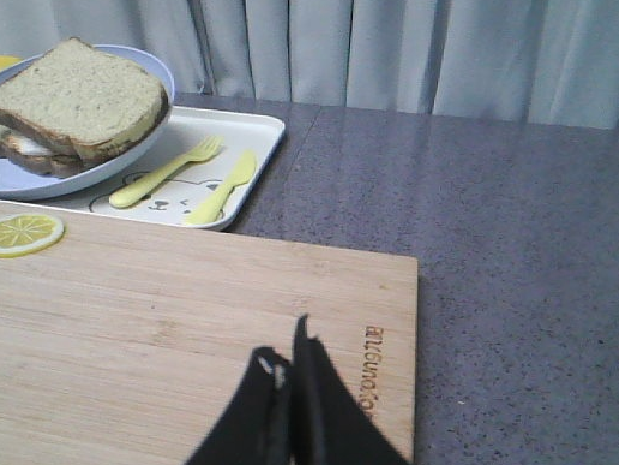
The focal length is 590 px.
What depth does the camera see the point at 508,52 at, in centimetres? That's 68.0 centimetres.
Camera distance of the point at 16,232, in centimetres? I'd say 41.8 centimetres.
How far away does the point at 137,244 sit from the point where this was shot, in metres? 0.418 metres from the camera.
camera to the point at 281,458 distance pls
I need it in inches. It's roughly 3.2 inches from the lens.
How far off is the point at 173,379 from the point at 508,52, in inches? Straight line: 21.6 inches.
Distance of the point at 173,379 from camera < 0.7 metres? Yes
